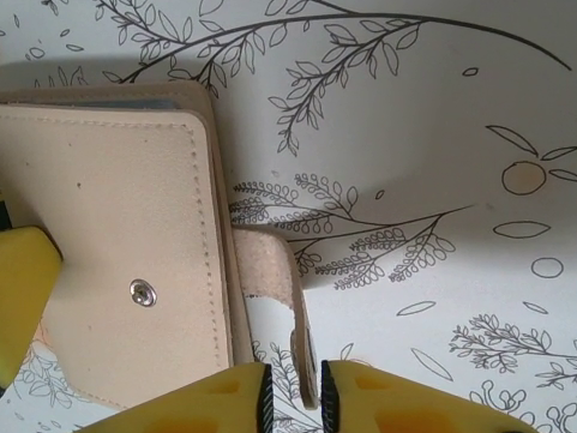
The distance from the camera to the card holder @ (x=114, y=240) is 12.7 cm.
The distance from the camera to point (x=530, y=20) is 8.7 cm.
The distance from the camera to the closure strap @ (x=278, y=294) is 13.5 cm.
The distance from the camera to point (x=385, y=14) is 9.6 cm.
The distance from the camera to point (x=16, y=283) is 12.5 cm.
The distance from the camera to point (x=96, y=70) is 12.7 cm.
